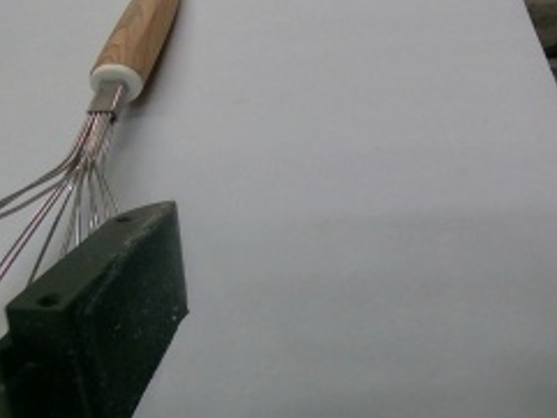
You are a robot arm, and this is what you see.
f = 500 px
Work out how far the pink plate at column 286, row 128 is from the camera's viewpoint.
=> I don't see any pink plate in this image.
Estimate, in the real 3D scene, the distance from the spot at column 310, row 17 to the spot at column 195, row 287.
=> Just about 15.1 centimetres.
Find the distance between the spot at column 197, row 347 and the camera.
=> Somewhere near 13.9 centimetres.
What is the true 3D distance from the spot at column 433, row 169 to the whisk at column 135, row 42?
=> 13.7 centimetres or so.
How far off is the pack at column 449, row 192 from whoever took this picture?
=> I'd need a view that shows the pack, and this one doesn't.
